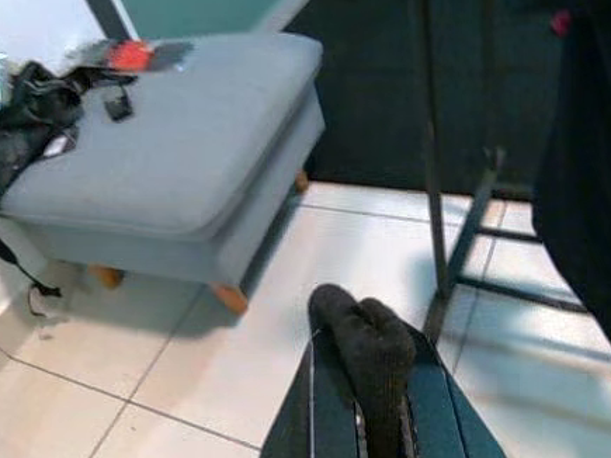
depth of the spot at pixel 30,111	101.6 centimeters
depth of the spot at pixel 104,4	131.1 centimeters
depth of the spot at pixel 257,335	107.4 centimeters
depth of the spot at pixel 253,84	101.7 centimeters
